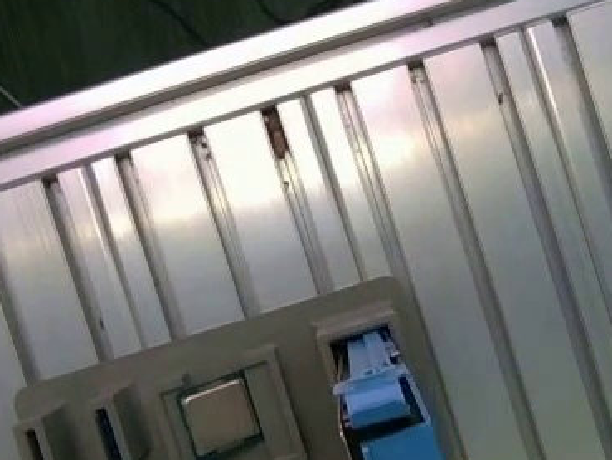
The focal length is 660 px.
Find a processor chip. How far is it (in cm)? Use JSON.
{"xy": [223, 417], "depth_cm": 32.6}
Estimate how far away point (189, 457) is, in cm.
32.7
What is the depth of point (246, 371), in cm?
32.8
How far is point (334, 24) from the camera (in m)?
0.343
